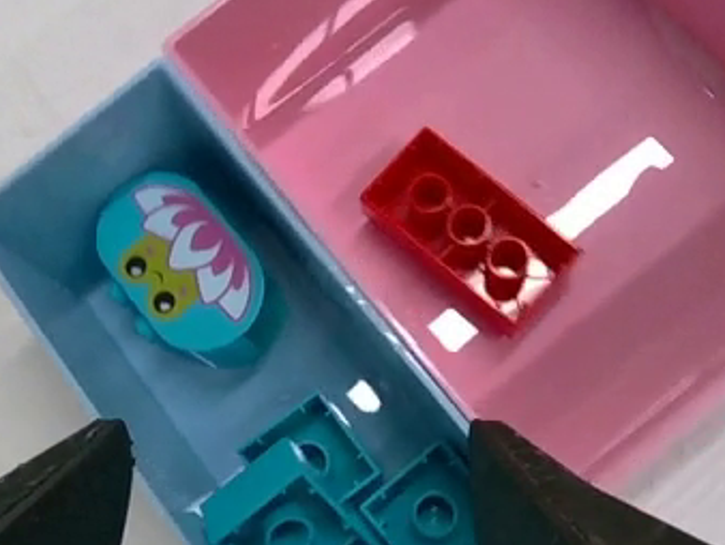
From the lens, pixel (513, 33) is about 0.30 m away.
Pixel (322, 181) has a depth from the camera of 0.29 m.
The distance between the camera and pixel (20, 207) comes out to 0.24 m.
A string stretched from pixel (179, 177) to pixel (20, 207) would measure 0.05 m.
From the lens, pixel (284, 159) is about 0.30 m away.
Pixel (674, 116) is at a depth of 0.29 m.
The direct distance between pixel (37, 258) and pixel (674, 116) works out to 0.21 m.
